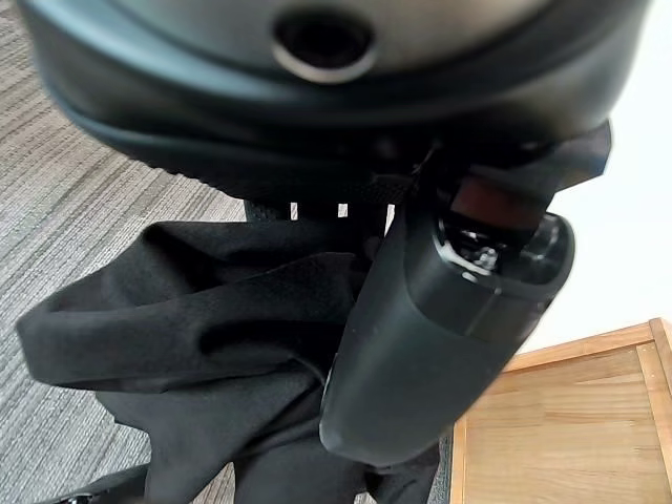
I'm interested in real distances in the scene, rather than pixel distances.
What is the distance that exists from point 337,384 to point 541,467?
487 millimetres

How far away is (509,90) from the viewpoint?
4.5 cm

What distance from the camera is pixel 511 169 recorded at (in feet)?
0.19

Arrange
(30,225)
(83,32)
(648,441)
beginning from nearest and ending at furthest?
1. (83,32)
2. (648,441)
3. (30,225)

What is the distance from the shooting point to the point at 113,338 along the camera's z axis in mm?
103

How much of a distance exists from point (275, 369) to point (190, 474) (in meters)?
0.06

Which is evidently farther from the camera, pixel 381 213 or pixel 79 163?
pixel 79 163

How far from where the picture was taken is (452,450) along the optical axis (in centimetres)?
58.0

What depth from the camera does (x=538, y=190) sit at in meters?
0.06

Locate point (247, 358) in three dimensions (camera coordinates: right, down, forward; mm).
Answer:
(-33, 30, 101)

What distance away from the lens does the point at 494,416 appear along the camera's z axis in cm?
52.8

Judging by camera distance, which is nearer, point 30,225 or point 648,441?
point 648,441

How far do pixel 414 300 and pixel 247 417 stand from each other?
80 mm

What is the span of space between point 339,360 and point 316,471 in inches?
2.28

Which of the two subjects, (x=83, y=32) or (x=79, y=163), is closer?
(x=83, y=32)

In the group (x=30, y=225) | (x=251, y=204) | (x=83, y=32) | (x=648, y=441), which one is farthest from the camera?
(x=30, y=225)

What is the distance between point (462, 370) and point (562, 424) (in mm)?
479

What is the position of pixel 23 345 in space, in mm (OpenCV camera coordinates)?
(-112, 28, 108)

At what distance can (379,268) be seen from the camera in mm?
74

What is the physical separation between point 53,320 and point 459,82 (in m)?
0.14

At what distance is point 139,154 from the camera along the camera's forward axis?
0.195ft

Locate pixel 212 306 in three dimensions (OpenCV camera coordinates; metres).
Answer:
(-0.042, 0.013, 0.097)

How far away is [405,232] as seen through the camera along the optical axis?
6.5 cm
